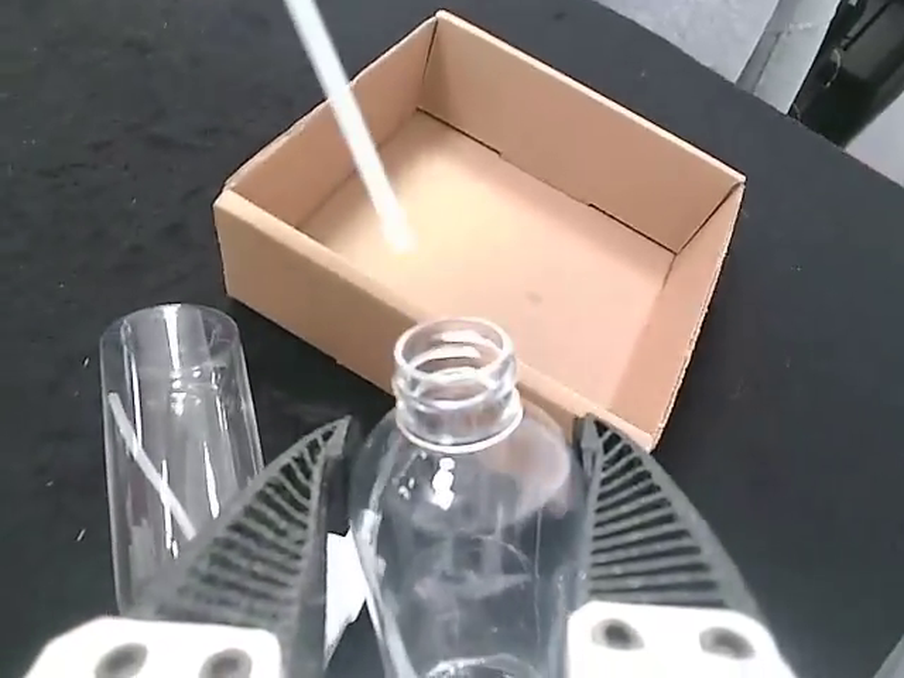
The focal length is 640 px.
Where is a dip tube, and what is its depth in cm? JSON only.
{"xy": [348, 122], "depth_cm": 26.2}
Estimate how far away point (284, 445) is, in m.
0.224
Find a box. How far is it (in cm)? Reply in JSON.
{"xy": [523, 239], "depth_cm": 29.7}
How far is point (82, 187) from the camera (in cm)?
26.1
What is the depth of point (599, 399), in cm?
26.1
